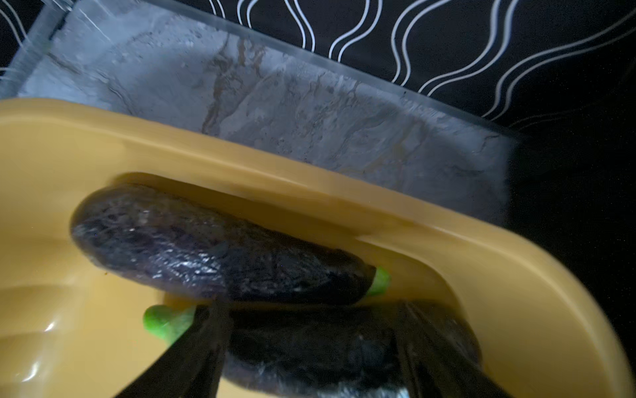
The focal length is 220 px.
For the fingers to point straight at the yellow tray at (310, 186), how much horizontal and vertical travel is needed? To face the yellow tray at (310, 186) head-on, the hand should translate 0.1 cm left and 5.6 cm up.
